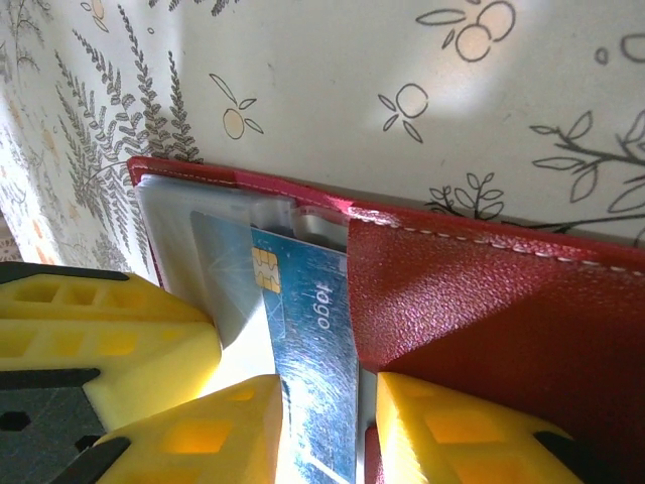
Query: Measured only along the gripper's pointing direction, how far away from the fingertips is the blue card at pixel (307, 343), in m? Answer in a sentence.
Result: To be level with the blue card at pixel (307, 343), the gripper must still advance 0.010 metres.
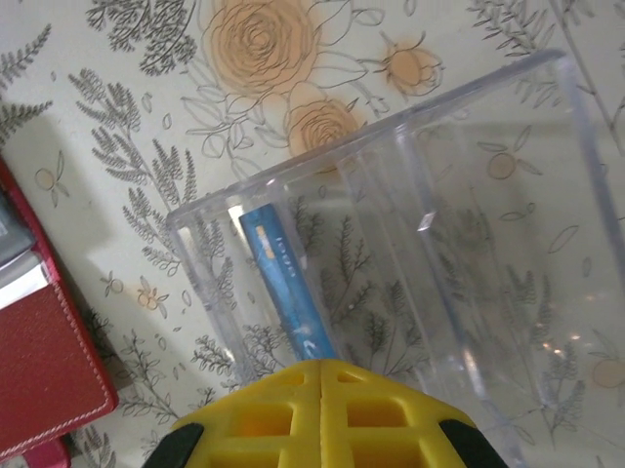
Query: Measured only along the gripper's pointing direction, how far away from the fingertips is the card holder at pixel (44, 374), in m? Answer in a sentence.
Result: To be level with the card holder at pixel (44, 374), the gripper must still advance 0.048 metres.
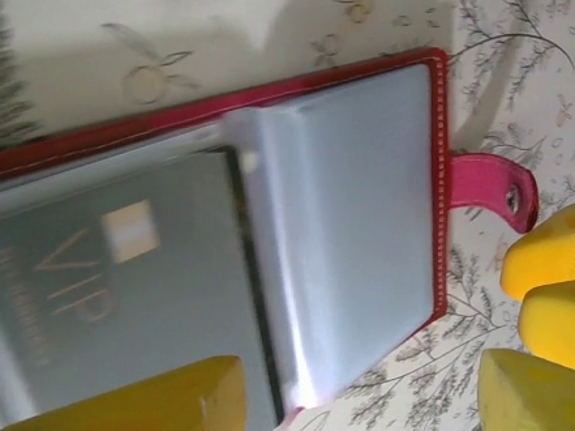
Query: Measured only along the gripper's pointing direction, how far away from the fingertips is the dark credit card at pixel (88, 295), in m? Answer in a sentence.
Result: To be level with the dark credit card at pixel (88, 295), the gripper must still advance 0.010 metres.
